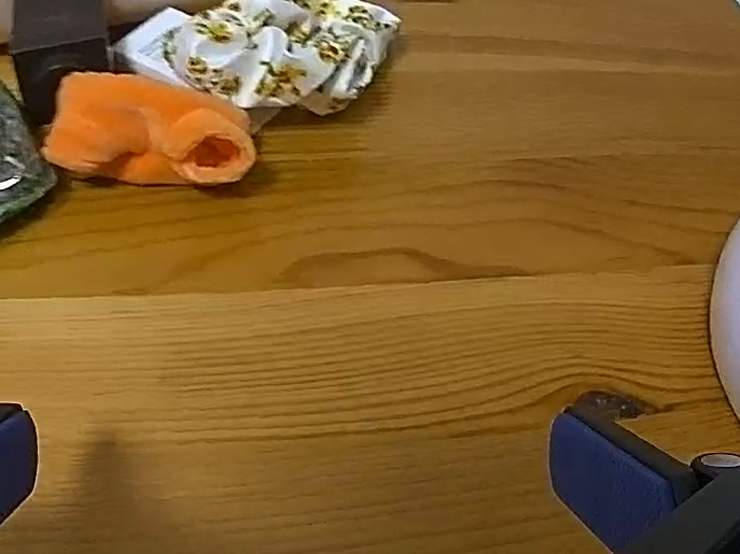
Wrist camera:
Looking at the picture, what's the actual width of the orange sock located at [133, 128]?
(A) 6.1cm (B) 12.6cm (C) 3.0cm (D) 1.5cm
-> (C) 3.0cm
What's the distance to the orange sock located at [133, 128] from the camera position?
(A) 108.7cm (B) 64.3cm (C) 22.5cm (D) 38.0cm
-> (C) 22.5cm
